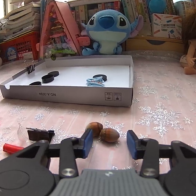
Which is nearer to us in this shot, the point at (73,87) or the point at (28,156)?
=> the point at (28,156)
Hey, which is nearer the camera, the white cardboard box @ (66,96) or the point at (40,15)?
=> the white cardboard box @ (66,96)
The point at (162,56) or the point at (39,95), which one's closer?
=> the point at (39,95)
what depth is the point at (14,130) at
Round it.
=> 19 centimetres
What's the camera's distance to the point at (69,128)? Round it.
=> 19 centimetres
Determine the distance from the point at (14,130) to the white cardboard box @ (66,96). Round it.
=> 11 centimetres
